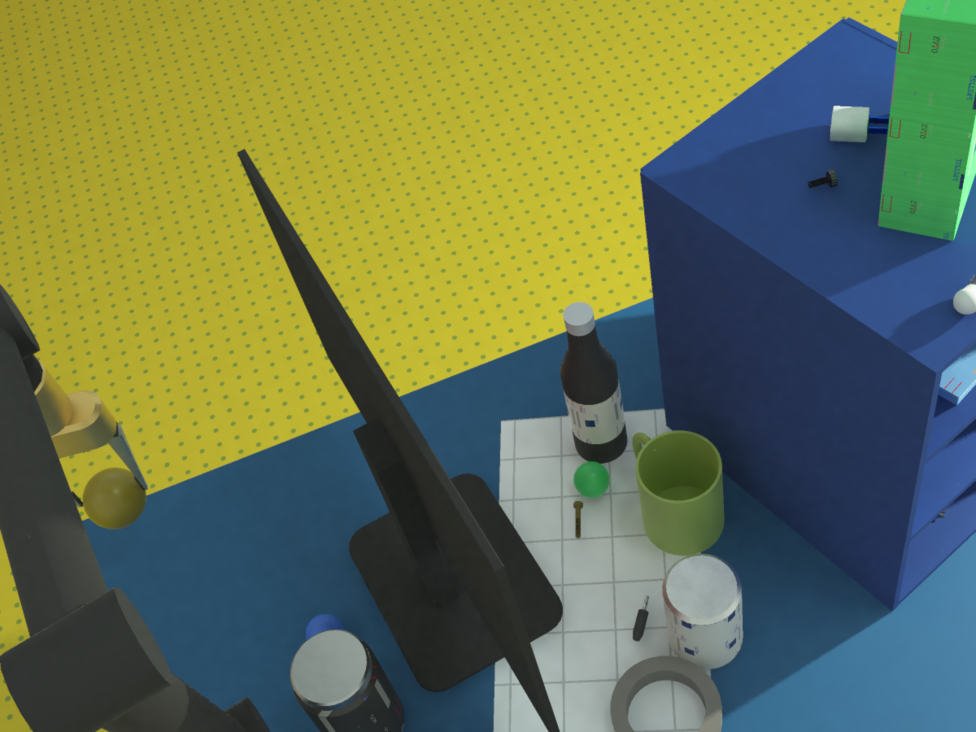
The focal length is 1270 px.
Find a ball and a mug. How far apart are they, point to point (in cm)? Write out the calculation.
Ball: at (114, 498), depth: about 134.7 cm
Mug: at (677, 479), depth: about 137.4 cm
Gap across the image: about 60.3 cm
Depth gap = 137.4 - 134.7 = 2.7 cm
Straight-line distance = sqrt(gap across the image^2 + depth gap^2) = sqrt(60.3^2 + 2.7^2) = 60.4 cm
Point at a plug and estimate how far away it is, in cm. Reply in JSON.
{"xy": [854, 124], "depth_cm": 108.6}
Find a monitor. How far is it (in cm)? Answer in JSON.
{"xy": [425, 514], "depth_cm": 121.3}
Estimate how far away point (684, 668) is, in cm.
123.8
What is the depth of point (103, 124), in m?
3.385
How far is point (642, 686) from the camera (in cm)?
125.6
